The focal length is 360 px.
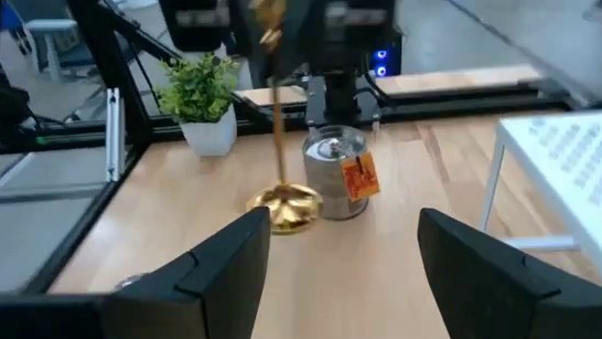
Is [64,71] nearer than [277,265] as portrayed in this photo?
No

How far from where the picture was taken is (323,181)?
407mm

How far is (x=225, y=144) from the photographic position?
22.53 inches

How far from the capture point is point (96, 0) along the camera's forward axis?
50.9cm

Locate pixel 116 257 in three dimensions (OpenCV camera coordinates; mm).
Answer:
(-220, 105, 435)

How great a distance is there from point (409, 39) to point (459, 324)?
358.2cm

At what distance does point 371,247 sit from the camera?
1.298 feet

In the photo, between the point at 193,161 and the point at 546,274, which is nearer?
the point at 546,274

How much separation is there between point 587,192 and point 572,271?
0.573ft

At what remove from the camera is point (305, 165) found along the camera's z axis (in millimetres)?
421

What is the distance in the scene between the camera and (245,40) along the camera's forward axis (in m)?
0.279

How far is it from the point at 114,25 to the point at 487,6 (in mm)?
4295

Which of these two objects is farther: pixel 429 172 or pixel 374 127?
pixel 374 127

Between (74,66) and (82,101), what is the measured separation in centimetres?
21.7

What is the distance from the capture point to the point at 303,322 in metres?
0.337

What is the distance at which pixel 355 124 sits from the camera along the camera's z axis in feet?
1.906

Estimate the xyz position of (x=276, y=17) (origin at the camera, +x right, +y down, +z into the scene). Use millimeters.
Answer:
(-17, -107, 251)

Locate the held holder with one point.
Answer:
(280,131)

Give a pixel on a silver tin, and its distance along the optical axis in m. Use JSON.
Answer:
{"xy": [339, 173], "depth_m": 0.393}
